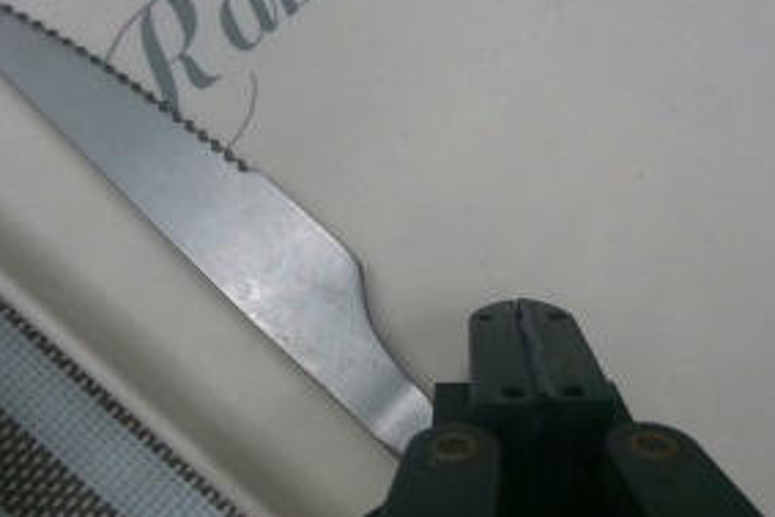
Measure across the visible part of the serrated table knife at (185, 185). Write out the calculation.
True size ~ 1.8 cm
Opposite edges: (152, 220), (220, 149)
Size in the image = sqrt((220 - 152)**2 + (220 - 149)**2) = 98 px
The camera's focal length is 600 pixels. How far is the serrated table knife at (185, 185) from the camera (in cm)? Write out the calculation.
Distance = focal length * true size / size in the image = 600 * 1.8 / 98 = 11.0 cm
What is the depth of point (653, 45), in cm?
12.8
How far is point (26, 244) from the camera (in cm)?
10.3
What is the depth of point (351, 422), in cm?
10.8
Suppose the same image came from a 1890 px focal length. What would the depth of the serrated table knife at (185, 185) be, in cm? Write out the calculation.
Distance = focal length * true size / size in the image = 1890 * 1.8 / 98 = 34.7 cm
